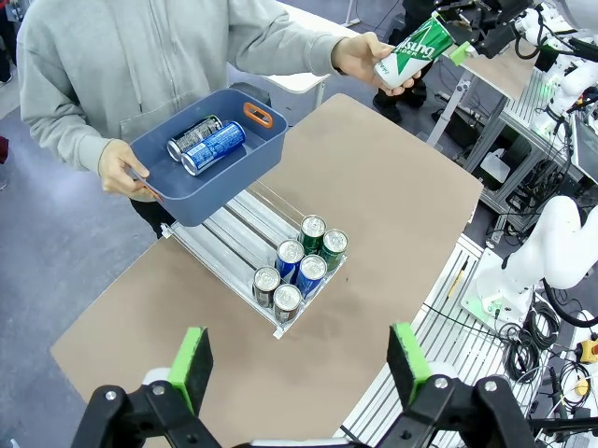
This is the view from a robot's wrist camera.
1. If this shot were displayed unmirrored, unlike a selfie preview, is the green can at x=334, y=238 on the left or right of the blue can at x=220, y=144?
Options: left | right
right
2. If the picture were flipped upside down, would the green can at x=334, y=238 be above the dark can at x=210, y=125?
Options: no | yes
yes
3. Asked which side of the green can at x=334, y=238 the blue can at x=220, y=144 is on, which answer would be the truth, right or left?
Options: left | right
left
